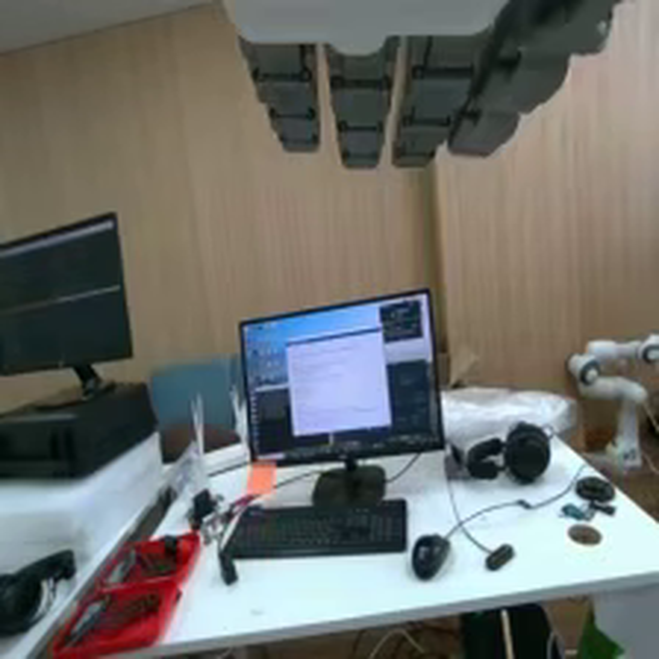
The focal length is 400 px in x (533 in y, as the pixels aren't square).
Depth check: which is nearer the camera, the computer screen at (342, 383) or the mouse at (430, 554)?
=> The mouse
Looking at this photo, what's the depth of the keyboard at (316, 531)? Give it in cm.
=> Approximately 97.3 centimeters
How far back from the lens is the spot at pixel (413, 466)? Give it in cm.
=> Approximately 120.3 centimeters
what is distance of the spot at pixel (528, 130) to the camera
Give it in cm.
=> Approximately 243.1 centimeters
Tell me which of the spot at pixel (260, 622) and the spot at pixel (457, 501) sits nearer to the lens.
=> The spot at pixel (260, 622)
